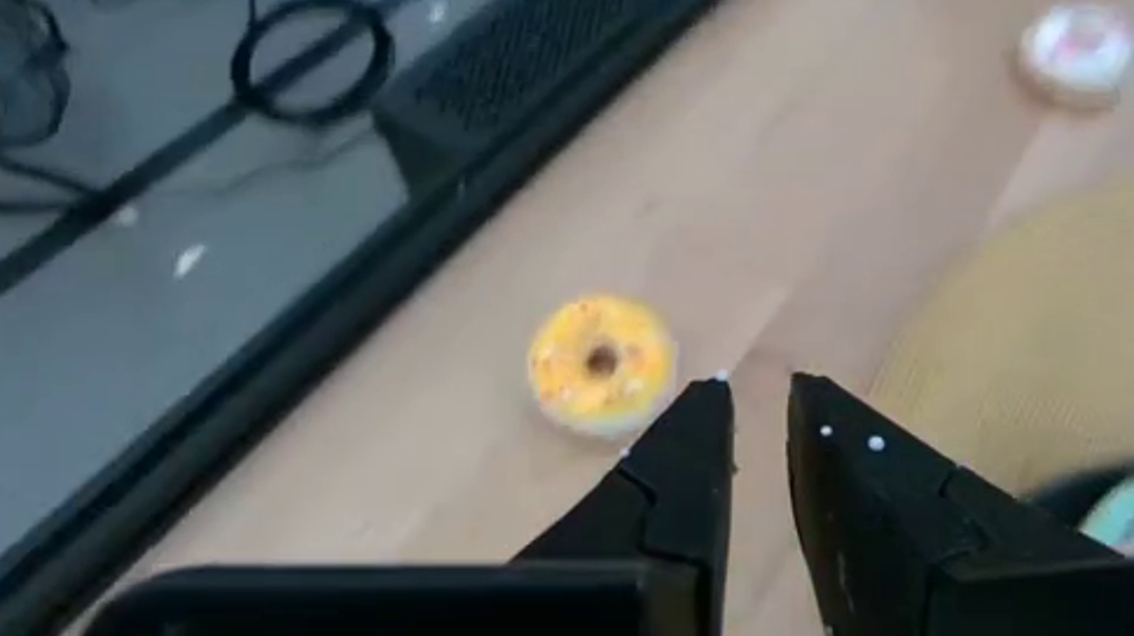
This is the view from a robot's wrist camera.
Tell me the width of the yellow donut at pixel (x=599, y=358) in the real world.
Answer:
roughly 4.6 cm
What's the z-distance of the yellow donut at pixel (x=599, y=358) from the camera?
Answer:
roughly 24.4 cm
